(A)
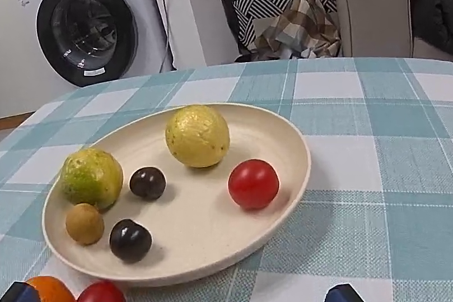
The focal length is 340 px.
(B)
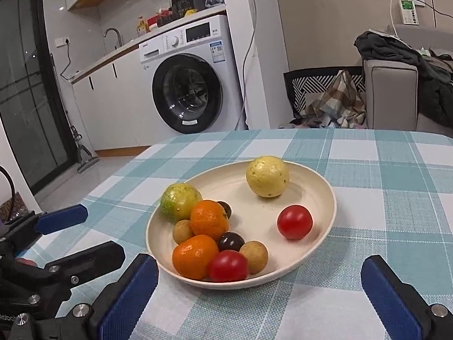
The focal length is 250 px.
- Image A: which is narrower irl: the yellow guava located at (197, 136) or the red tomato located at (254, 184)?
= red tomato
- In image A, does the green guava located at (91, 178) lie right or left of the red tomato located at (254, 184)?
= left
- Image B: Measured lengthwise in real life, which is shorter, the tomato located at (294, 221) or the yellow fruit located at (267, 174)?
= tomato
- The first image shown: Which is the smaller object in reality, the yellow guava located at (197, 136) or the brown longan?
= brown longan
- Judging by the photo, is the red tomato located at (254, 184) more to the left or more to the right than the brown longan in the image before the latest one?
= right
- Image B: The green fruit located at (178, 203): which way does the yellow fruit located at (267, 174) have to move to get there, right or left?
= left
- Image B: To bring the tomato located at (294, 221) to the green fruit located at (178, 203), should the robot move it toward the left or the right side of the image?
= left
